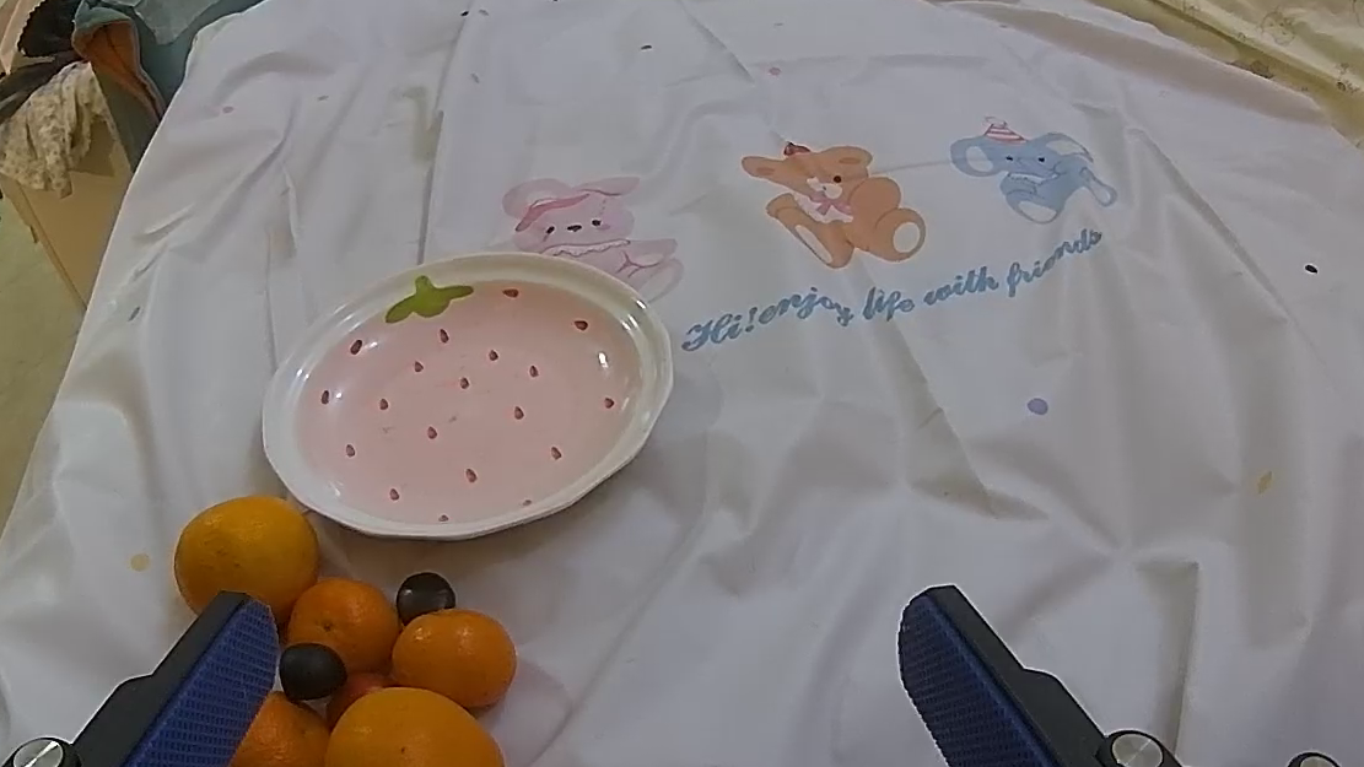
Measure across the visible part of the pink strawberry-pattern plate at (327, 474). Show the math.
True size ~ 19.8 cm
Opposite edges: (269, 461), (667, 332)
Apparent size = sqrt((667 - 269)**2 + (461 - 332)**2) = 418 px
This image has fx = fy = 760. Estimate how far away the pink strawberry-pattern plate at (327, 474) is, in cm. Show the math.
Distance from the camera = focal length * true size / apparent size = 760 * 19.8 / 418 = 36.0 cm
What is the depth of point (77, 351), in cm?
44.2
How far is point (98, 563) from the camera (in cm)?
28.6
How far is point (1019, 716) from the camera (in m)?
0.073
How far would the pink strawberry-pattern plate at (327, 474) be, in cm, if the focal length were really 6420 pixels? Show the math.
Distance from the camera = focal length * true size / apparent size = 6420 * 19.8 / 418 = 304.1 cm
